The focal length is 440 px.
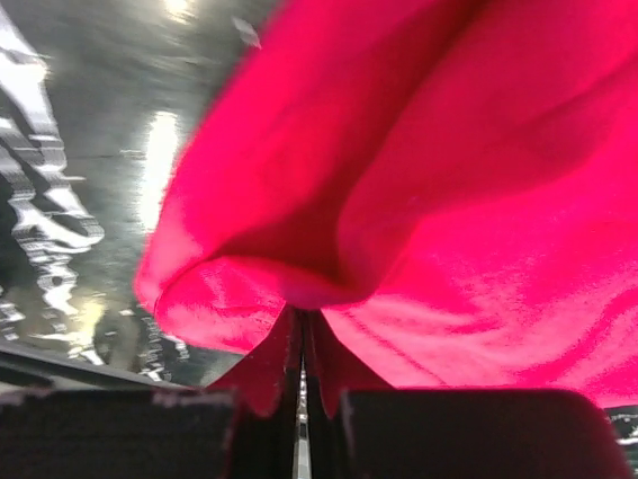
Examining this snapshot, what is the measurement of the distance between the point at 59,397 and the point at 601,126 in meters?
0.105

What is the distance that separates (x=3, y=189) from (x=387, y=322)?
0.134 meters

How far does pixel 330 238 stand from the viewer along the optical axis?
12.4 cm

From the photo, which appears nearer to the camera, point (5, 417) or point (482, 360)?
point (5, 417)

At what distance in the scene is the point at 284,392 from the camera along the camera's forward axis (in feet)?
0.245

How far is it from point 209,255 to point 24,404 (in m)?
0.097

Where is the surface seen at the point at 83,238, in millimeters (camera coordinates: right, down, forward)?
(-84, 0, 154)

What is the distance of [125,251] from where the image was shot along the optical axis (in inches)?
6.17

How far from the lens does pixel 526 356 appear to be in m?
0.158

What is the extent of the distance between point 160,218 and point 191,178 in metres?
0.019

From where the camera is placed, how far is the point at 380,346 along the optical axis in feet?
0.550

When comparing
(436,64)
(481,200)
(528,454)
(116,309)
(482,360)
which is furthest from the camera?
(116,309)

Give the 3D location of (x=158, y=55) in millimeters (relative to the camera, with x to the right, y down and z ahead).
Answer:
(-35, -40, 96)

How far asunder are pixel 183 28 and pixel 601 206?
0.340 ft

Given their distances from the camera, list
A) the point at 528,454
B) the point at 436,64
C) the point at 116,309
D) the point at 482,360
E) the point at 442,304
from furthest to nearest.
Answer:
the point at 116,309 > the point at 482,360 > the point at 442,304 > the point at 436,64 > the point at 528,454

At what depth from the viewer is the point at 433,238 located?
0.399 ft

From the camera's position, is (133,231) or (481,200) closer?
(481,200)

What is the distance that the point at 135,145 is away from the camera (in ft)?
0.382

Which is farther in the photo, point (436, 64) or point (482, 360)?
point (482, 360)

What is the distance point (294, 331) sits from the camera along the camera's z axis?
0.373ft

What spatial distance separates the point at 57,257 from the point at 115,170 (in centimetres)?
6.4

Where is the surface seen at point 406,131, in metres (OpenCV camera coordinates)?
(0.020, -0.024, 0.101)

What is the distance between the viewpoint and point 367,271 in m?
0.126
